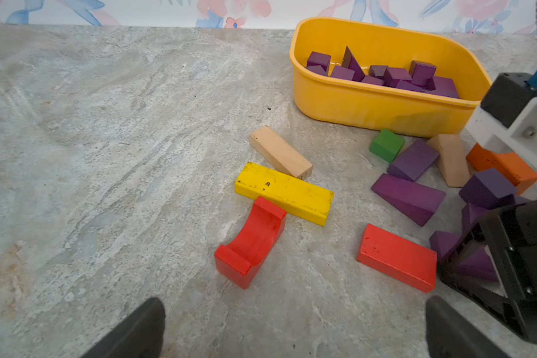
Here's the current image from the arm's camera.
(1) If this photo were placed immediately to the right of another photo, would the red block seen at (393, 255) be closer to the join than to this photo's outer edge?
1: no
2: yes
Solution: 1
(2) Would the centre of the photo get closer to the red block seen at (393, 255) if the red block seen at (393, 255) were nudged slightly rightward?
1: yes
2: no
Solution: 2
